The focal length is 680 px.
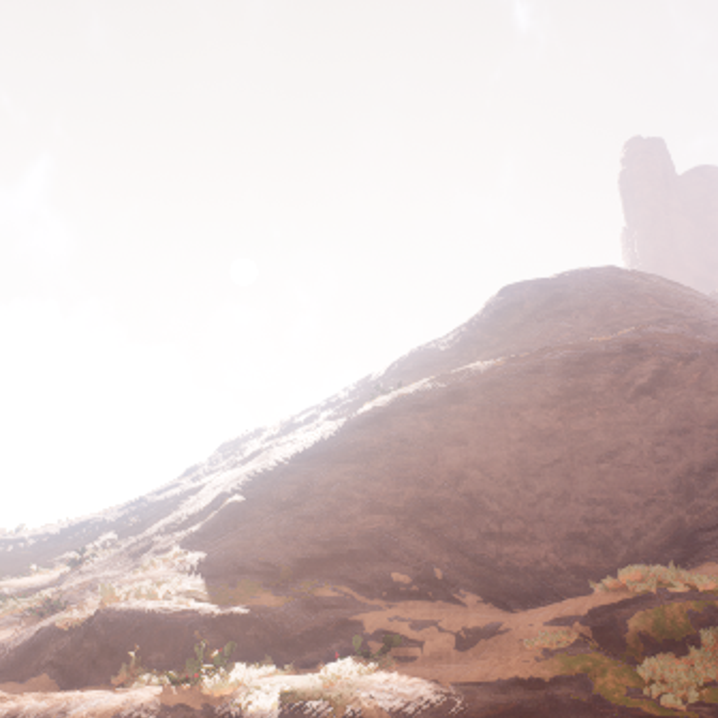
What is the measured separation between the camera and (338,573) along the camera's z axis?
13.1 m

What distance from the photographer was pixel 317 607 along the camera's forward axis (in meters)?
11.6

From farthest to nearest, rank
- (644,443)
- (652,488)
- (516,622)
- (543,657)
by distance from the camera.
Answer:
(644,443) > (652,488) > (516,622) > (543,657)

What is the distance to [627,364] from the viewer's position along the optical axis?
59.1 feet

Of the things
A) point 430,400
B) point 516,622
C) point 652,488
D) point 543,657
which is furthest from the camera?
point 430,400

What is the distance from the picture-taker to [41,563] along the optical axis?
27.5 m

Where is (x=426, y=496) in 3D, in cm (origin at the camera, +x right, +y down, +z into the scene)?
(155, 322, 1550)

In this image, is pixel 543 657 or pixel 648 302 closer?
pixel 543 657

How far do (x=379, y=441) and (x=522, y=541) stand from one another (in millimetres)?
4930

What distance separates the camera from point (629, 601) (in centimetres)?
888

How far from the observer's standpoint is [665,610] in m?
8.58

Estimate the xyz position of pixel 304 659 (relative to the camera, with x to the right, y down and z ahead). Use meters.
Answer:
(-0.85, 4.75, 10.52)

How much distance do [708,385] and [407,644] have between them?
10.9m

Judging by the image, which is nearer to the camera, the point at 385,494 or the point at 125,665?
the point at 125,665

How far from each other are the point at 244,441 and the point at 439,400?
23.5 metres

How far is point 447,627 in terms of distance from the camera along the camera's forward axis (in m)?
10.2

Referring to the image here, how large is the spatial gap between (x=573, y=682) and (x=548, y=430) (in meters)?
10.0

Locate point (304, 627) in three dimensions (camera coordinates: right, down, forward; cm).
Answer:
(-90, 450, 1115)

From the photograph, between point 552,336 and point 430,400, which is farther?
point 552,336

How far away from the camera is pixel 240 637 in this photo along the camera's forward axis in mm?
11140

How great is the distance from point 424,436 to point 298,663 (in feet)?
26.9

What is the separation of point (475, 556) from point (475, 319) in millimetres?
24530

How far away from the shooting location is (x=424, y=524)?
14.6 m
